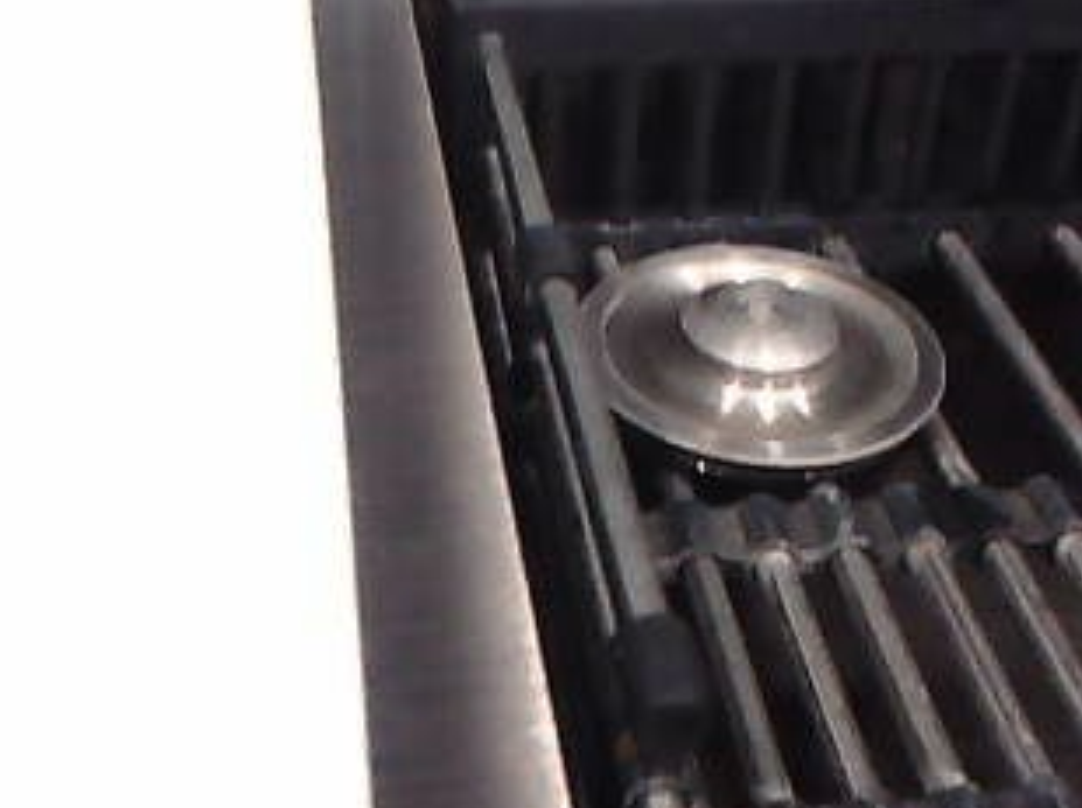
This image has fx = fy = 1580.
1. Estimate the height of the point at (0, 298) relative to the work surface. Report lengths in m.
0.000
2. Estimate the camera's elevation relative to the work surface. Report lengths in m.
0.162
